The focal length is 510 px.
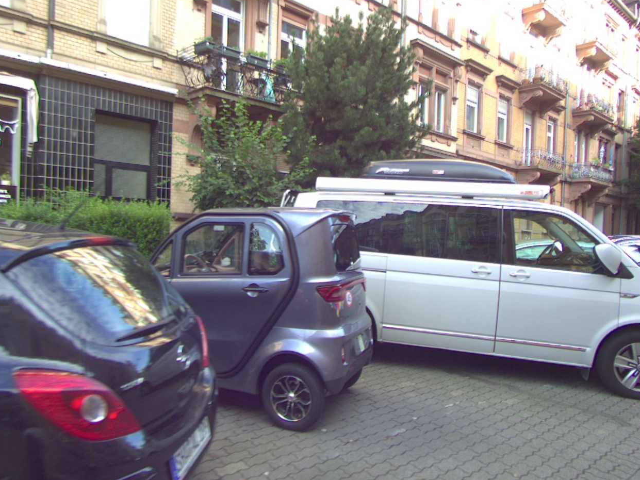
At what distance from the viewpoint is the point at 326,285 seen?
384cm

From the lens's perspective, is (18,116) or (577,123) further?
(577,123)

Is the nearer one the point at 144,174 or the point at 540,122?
the point at 144,174

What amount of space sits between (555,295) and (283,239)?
3.15 metres

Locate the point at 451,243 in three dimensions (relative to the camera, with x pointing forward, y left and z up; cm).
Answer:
(566, -142, -4)

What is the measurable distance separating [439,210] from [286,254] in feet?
8.01

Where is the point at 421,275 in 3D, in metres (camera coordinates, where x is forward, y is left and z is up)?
(5.71, -1.10, -0.37)

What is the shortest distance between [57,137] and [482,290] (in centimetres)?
876

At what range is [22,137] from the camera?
976 centimetres

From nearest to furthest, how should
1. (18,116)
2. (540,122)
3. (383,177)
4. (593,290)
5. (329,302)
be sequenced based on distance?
(329,302) → (593,290) → (383,177) → (18,116) → (540,122)

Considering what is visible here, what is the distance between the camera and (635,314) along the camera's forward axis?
5268 millimetres

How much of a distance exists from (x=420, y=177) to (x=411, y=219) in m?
0.63

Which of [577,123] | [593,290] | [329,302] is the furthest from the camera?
[577,123]

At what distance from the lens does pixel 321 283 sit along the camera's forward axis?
12.6ft

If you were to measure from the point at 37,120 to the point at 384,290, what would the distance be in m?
8.17

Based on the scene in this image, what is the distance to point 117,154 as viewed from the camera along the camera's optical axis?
1136 cm

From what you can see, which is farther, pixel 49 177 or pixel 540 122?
pixel 540 122

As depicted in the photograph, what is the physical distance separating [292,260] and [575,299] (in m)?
3.23

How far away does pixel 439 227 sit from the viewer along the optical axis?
225 inches

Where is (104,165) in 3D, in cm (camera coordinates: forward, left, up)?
(1111, 478, 160)

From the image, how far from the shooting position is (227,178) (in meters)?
10.4

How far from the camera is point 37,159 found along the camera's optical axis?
392 inches

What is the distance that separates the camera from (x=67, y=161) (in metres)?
10.3
